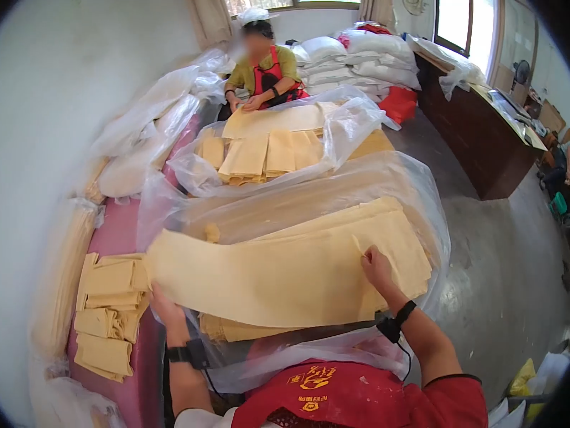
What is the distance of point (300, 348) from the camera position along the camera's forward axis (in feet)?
1.518

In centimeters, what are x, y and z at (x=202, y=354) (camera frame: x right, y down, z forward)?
(-17.2, 30.1, 37.1)

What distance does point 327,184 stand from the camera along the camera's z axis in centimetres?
82.6

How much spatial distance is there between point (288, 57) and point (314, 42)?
0.899 metres

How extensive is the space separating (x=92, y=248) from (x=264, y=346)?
81.8 centimetres

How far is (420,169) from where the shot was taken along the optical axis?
82.8 centimetres

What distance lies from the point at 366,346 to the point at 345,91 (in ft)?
4.237

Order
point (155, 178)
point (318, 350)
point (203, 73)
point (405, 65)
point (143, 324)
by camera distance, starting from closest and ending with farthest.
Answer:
point (318, 350)
point (143, 324)
point (155, 178)
point (203, 73)
point (405, 65)

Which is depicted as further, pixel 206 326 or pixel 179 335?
pixel 206 326

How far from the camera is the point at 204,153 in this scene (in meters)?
0.995

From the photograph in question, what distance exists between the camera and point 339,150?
2.838 feet

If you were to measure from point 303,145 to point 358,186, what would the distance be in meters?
0.305

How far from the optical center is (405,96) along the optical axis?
181.5 cm

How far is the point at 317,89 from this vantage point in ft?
6.104

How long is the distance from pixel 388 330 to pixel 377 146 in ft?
2.666

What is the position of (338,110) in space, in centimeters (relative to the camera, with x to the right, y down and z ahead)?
(28.8, -54.2, 102.9)

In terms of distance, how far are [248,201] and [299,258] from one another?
0.995ft

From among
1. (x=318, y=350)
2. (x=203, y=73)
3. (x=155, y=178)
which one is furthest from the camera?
(x=203, y=73)

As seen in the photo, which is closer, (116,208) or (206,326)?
(206,326)

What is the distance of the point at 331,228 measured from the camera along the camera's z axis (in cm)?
66.4

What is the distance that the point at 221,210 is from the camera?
794 millimetres

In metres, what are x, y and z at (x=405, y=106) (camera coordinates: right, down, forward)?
(1.229, -1.075, 1.749)
